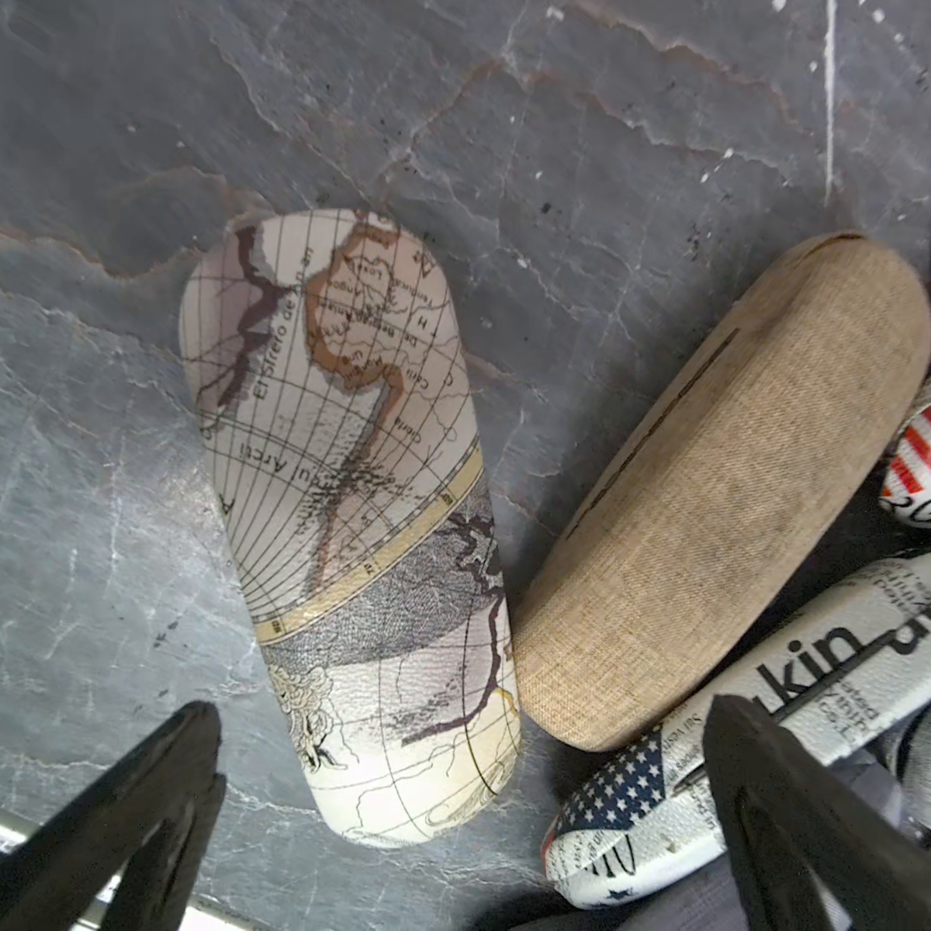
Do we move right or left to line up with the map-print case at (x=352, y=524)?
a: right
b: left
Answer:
b
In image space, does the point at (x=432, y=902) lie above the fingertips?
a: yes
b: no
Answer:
b
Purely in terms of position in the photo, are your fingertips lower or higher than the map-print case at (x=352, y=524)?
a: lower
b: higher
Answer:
a
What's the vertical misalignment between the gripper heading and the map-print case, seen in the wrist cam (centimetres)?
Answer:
up 1.9cm
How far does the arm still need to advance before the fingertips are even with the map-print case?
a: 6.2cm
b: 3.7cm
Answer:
b
